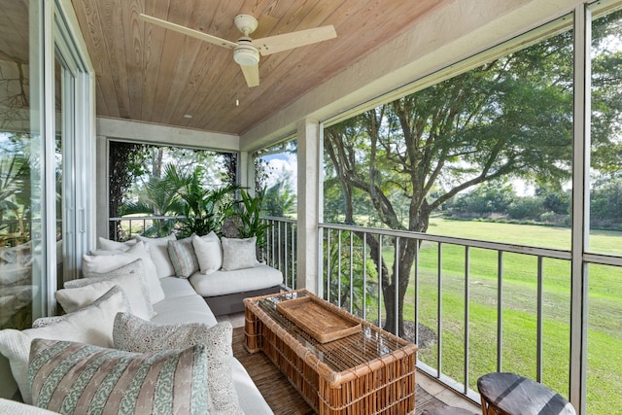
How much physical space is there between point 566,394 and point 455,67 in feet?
6.60

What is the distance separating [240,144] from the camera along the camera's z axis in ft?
16.4

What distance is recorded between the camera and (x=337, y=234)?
9.89 feet

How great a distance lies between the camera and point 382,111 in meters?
2.58

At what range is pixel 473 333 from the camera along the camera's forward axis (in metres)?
1.85

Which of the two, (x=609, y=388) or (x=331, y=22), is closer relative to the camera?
(x=609, y=388)

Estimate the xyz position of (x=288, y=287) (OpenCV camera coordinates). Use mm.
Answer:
(-335, 1169, 4004)

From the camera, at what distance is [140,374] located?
25.2 inches

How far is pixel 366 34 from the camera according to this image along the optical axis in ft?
6.46

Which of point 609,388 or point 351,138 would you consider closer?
point 609,388

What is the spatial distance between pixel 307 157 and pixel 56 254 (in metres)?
2.26

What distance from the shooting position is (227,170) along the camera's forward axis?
5.06 m

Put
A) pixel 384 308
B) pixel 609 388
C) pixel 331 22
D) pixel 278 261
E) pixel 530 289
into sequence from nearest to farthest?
1. pixel 609 388
2. pixel 530 289
3. pixel 331 22
4. pixel 384 308
5. pixel 278 261

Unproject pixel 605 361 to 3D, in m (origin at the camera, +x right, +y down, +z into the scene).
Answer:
(1.33, 0.69, 1.23)

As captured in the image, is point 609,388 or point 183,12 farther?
point 183,12

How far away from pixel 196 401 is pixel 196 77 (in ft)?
9.29

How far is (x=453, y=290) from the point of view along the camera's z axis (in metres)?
1.99

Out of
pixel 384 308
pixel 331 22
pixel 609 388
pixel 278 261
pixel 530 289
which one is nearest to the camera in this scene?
pixel 609 388

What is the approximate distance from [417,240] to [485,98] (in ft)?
3.57

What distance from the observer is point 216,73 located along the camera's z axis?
2600 millimetres

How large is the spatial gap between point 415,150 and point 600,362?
65.0 inches

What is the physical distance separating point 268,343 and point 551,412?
1642 millimetres

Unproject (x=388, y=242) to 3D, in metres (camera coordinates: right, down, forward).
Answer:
(0.72, 0.33, 2.55)
